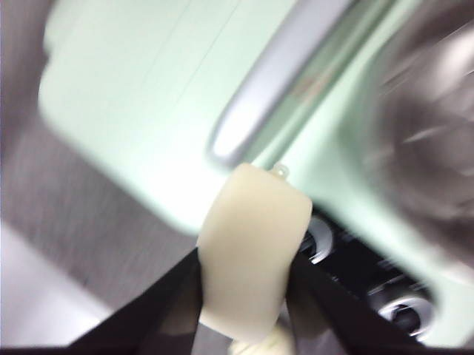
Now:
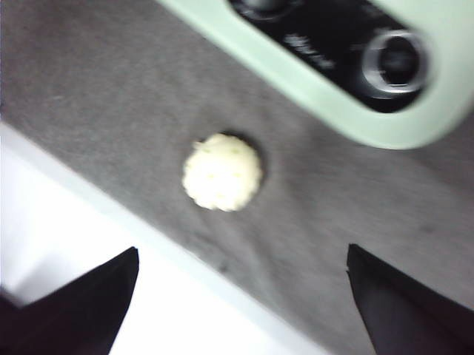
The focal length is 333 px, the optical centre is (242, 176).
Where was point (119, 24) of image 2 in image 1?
hidden
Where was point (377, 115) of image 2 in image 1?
hidden
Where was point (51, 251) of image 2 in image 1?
out of view
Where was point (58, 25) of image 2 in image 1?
[133, 216]
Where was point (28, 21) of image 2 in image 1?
[108, 212]
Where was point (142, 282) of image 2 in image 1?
out of view
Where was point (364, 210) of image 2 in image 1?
out of view
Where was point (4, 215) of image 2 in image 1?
out of view
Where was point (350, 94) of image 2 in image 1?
hidden
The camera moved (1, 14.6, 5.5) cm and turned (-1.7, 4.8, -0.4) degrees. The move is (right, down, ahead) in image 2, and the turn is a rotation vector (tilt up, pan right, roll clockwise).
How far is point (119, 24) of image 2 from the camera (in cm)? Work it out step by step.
Same point in image 1: hidden, so can't triangulate
Estimated depth ~ 25.5 cm
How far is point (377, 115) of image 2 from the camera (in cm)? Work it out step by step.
Same point in image 1: hidden, so can't triangulate
Estimated depth ~ 19.5 cm
